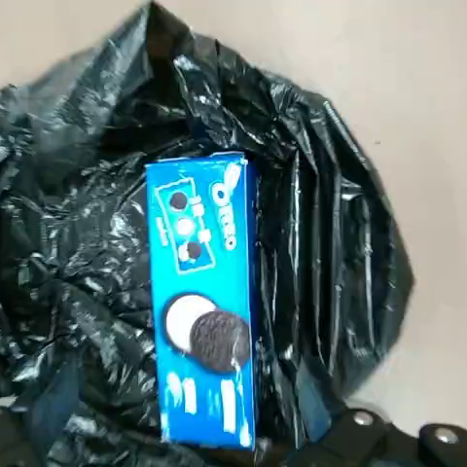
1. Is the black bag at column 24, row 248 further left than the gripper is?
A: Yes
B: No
A
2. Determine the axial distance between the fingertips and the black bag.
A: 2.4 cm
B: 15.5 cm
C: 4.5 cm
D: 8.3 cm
B
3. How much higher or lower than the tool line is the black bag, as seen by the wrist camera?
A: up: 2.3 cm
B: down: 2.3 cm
A
